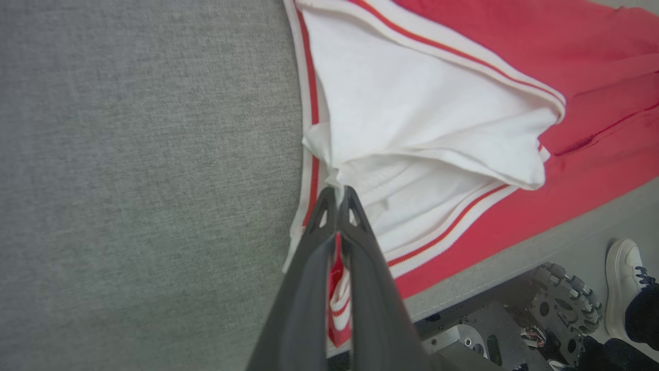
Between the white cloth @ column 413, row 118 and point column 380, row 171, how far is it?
0.032 meters
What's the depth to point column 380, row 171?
0.117 meters
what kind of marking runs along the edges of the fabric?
red and white stripes
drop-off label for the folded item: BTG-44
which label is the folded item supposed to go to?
the folded item should go to BTG-44.
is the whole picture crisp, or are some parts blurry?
some parts are blurry, like the dark gripper fingers near the bottom.
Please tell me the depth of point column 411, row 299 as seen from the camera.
0.151 meters
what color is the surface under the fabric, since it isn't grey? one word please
grey
